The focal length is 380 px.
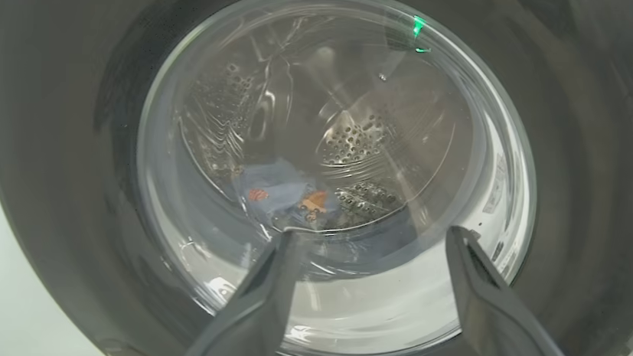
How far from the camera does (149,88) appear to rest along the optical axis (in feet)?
0.925

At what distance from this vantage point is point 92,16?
0.235 metres

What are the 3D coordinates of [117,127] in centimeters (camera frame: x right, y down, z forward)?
(-13.9, -3.6, 28.9)

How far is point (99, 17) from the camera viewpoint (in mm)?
237

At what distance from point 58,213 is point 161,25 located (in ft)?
0.516

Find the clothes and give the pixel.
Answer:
[285,194]

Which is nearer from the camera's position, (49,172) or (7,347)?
(49,172)

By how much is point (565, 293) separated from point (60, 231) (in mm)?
362

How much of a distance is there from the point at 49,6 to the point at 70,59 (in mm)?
31

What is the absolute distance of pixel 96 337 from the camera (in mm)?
330

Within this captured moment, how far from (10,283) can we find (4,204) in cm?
14.9

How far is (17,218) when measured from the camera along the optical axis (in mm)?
300

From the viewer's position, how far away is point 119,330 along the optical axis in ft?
1.059

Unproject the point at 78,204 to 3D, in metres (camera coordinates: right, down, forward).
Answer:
(-0.171, 0.019, 0.299)

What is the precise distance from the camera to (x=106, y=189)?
30.1 centimetres

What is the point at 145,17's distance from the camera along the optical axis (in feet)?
0.802
